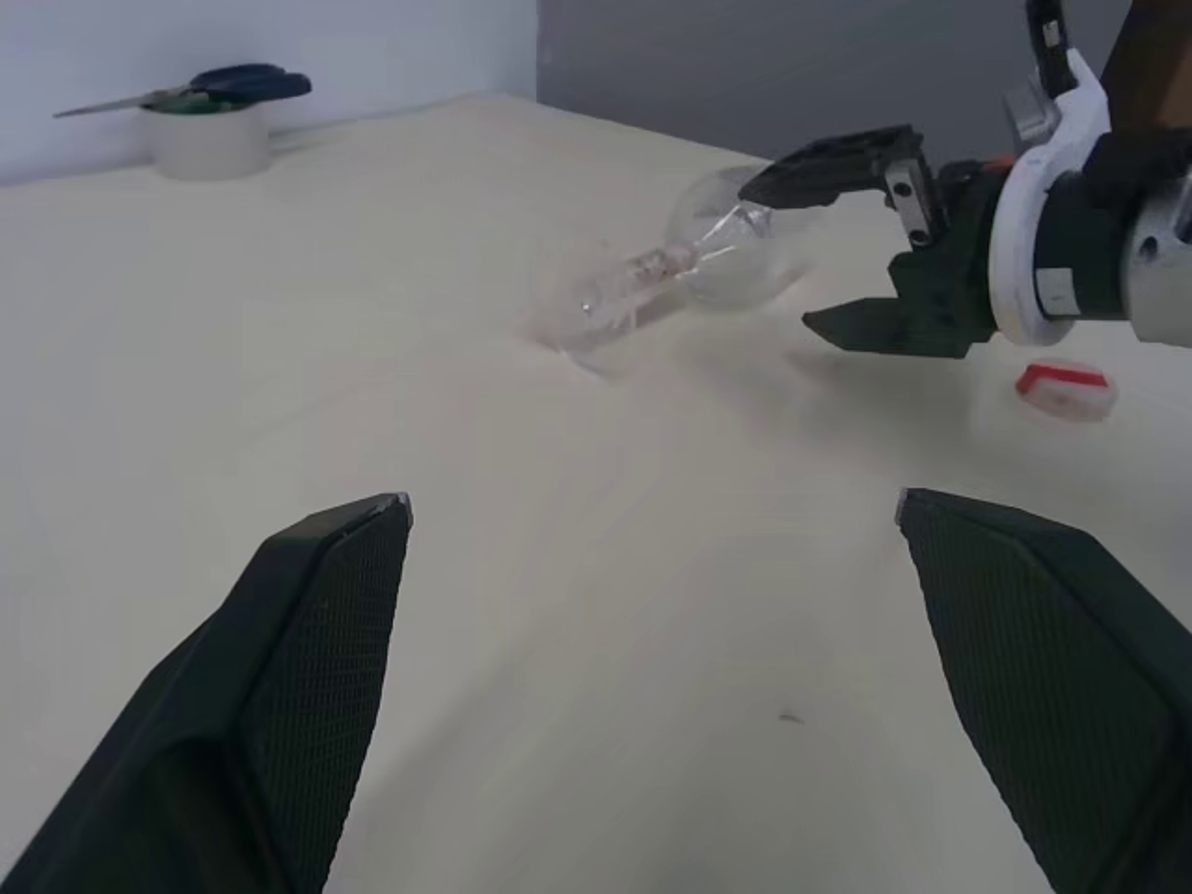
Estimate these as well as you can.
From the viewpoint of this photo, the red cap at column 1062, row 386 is 13.2 inches away.
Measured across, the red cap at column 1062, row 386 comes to 1.0 inches.
